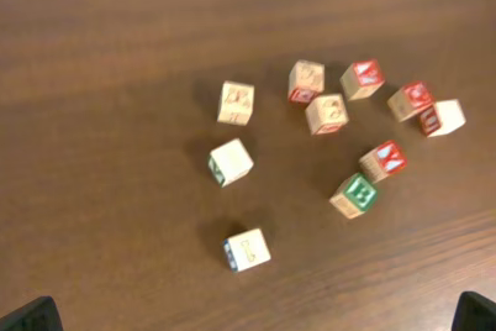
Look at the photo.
If the photo were rotated 90 degrees clockwise, would the pale block located at (247, 250) appear below or above the green-faced cube located at (353, 199)?
Above
Which direction, as seen by the camera, would carry the pale block located at (247, 250) away from the green-faced cube located at (353, 199) rather than toward it: right or left?
Left
